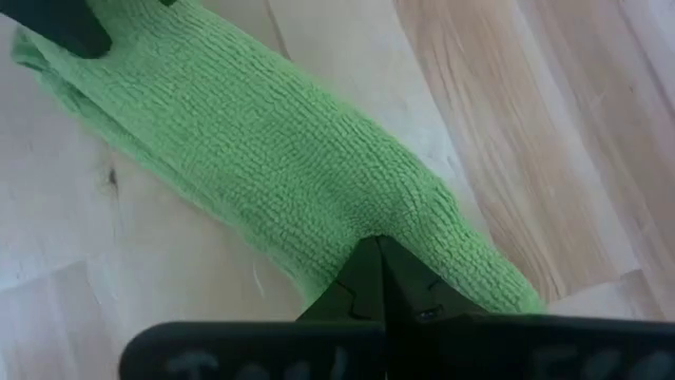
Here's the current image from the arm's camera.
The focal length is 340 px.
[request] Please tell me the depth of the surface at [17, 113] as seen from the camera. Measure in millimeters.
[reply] 131 mm
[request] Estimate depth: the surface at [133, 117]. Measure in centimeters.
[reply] 11.9 cm
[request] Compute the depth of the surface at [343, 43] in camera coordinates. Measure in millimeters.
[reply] 128 mm
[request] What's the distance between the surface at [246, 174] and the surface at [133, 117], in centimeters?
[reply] 4.6 cm
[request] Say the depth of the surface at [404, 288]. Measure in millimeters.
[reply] 72 mm
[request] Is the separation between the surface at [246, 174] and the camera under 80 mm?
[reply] no
